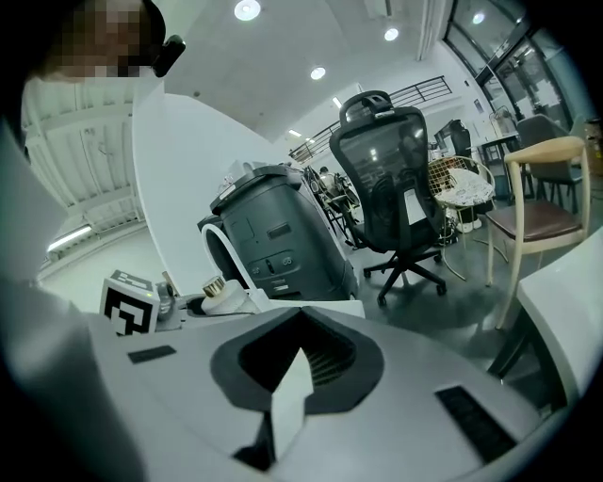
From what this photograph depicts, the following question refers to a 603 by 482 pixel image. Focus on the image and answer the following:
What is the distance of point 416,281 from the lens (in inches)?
33.41

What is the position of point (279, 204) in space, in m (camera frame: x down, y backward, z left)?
(-0.181, -0.692, 0.105)

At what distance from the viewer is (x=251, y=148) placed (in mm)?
2447

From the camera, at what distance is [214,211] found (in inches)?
30.42

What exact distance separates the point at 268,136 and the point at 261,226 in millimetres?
5808

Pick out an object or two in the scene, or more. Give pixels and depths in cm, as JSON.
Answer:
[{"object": "black office chair", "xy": [397, 188], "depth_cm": 57.5}, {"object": "bottle", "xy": [223, 292], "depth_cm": 17.5}]

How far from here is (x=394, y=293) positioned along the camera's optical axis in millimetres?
877

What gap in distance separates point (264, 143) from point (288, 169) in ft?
9.74

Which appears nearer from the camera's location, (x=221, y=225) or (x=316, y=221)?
(x=316, y=221)

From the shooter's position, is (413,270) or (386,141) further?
(413,270)

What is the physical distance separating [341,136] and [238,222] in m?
0.68

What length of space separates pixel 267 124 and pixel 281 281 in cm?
594.1

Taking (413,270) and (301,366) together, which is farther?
(413,270)

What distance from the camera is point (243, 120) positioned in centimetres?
388.7

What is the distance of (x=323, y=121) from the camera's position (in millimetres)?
4523

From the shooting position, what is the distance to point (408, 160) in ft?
1.72

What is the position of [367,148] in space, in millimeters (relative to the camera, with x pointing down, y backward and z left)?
(-411, -532, -298)

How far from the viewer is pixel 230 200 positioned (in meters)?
0.74
